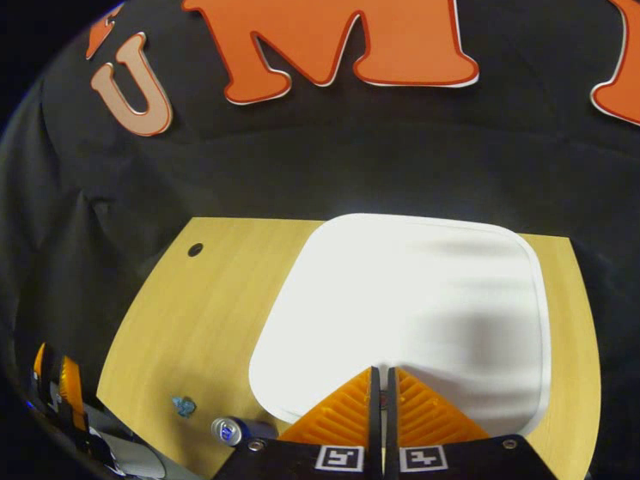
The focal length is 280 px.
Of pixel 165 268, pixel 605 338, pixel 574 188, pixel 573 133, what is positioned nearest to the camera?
pixel 573 133

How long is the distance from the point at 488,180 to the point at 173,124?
598 mm

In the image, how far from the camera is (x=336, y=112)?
0.357m

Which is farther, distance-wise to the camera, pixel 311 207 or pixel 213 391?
pixel 311 207

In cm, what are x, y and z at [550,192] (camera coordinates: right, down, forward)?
(38.2, -10.1, 33.9)

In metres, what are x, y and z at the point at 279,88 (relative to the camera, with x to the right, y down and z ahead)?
(-0.070, -0.245, 0.336)

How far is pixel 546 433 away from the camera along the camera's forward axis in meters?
0.195

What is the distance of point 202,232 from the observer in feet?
2.513

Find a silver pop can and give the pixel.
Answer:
[232,430]

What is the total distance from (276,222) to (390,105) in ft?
1.488

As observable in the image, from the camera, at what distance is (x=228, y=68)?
31.5 cm

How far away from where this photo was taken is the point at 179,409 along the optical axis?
396 mm

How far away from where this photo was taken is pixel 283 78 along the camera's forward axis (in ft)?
1.051

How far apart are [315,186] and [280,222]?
200 mm

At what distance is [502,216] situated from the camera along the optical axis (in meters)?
0.435

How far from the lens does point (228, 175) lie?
0.566 meters

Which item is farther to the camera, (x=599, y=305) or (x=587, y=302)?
(x=599, y=305)

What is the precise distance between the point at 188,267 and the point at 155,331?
211mm
